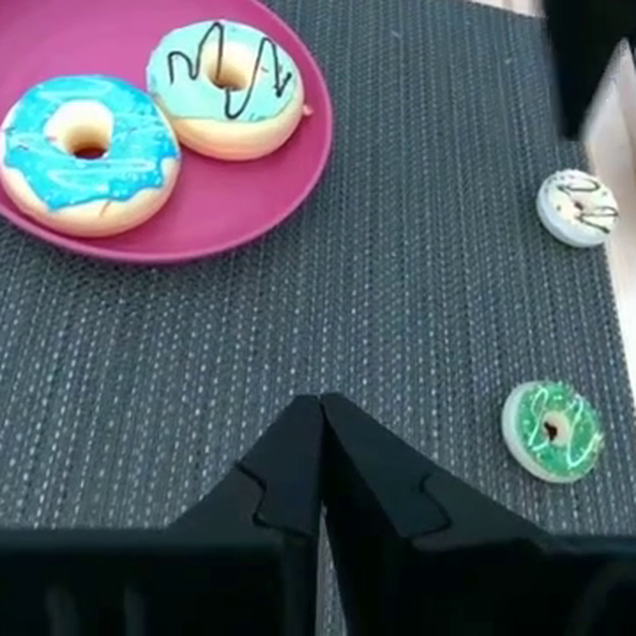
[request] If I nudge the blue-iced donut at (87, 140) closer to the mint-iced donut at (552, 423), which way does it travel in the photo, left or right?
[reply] right
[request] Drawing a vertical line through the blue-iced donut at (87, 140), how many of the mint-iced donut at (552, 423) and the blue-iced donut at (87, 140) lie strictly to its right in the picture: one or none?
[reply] one
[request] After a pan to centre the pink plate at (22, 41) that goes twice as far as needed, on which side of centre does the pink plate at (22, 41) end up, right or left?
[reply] right
